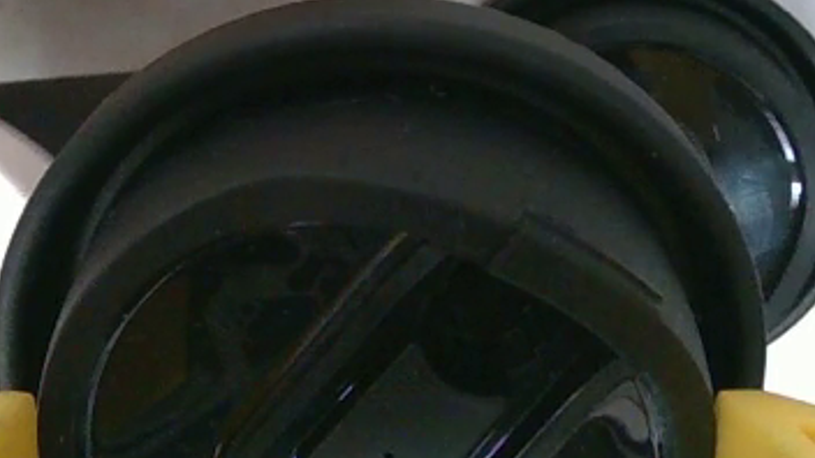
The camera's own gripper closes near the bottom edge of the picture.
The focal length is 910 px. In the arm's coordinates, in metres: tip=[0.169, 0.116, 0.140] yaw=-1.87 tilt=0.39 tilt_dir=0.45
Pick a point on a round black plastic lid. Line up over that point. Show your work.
Round black plastic lid: pixel (371, 294)
Going straight down, the gripper lands at: (377, 439)
Offset right in the picture: about 0.001 m
Offset up in the picture: about 0.018 m
Picture right, in the arm's axes = (cos(yaw), sin(yaw)) = (cos(-1.87), sin(-1.87)) = (-0.295, -0.956)
Picture up, in the arm's axes = (-sin(yaw), cos(yaw)) = (0.956, -0.295)
Move = offset right * picture right + offset up * picture up = 0.001 * (-0.295, -0.956) + 0.018 * (0.956, -0.295) = (0.017, -0.006) m
Goal = tip + move = (0.169, 0.116) + (0.017, -0.006) = (0.186, 0.110) m
Length of the move = sqrt(0.017^2 + (-0.006)^2) = 0.018 m
Already lined up (within 0.02 m)? 0.018 < 0.02, so yes
